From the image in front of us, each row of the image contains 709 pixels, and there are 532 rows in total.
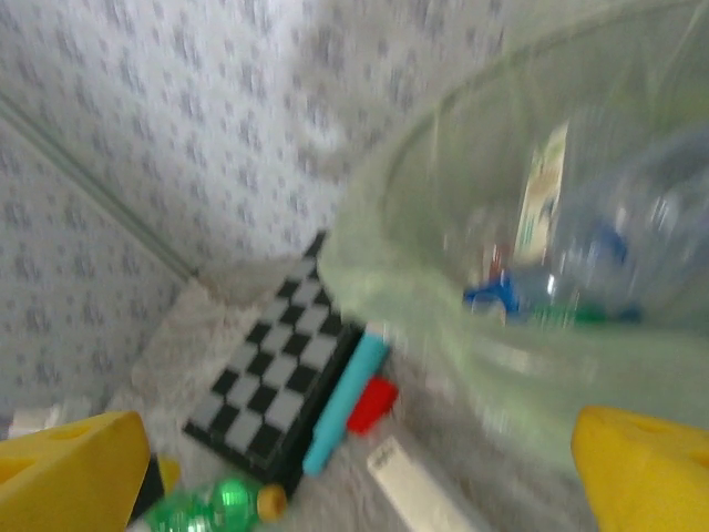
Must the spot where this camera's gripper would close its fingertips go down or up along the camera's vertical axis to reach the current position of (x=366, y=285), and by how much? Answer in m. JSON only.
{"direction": "up", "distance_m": 0.028}

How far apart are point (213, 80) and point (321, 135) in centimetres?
15.2

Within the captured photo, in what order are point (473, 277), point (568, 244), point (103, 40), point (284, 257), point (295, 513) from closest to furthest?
point (568, 244) < point (473, 277) < point (295, 513) < point (103, 40) < point (284, 257)

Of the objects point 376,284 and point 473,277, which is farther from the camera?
point 473,277

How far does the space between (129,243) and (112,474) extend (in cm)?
85.8

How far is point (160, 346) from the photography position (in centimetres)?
77.7

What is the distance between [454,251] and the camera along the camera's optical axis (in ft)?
0.953

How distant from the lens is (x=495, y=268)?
10.68 inches

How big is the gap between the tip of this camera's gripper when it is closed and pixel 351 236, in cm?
13.6

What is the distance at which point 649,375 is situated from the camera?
0.440ft

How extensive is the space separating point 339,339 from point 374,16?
35.6cm

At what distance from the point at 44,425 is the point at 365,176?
0.368 meters

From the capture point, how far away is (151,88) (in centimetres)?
58.3

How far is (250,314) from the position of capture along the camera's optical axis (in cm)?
71.5

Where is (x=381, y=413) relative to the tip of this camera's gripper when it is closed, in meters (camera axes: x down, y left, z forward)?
(0.124, -0.027, 0.374)

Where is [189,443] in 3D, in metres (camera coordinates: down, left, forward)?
(0.242, 0.226, 0.586)

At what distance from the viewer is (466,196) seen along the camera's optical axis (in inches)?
12.60

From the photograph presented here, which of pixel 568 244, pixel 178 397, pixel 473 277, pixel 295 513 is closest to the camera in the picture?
pixel 568 244

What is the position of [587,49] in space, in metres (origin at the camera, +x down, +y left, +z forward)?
(-0.152, -0.162, 0.300)

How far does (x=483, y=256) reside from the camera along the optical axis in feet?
0.920

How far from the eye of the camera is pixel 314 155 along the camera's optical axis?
23.30 inches

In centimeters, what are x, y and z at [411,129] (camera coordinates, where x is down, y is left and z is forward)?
(-9.1, -3.7, 28.8)

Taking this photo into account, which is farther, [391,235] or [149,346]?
[149,346]

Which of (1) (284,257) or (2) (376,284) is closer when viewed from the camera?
(2) (376,284)

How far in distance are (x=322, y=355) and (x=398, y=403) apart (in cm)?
10.7

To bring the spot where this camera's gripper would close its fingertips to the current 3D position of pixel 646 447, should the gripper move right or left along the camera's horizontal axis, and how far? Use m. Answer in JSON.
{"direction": "right", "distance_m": 0.047}

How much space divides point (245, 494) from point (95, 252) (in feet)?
1.850
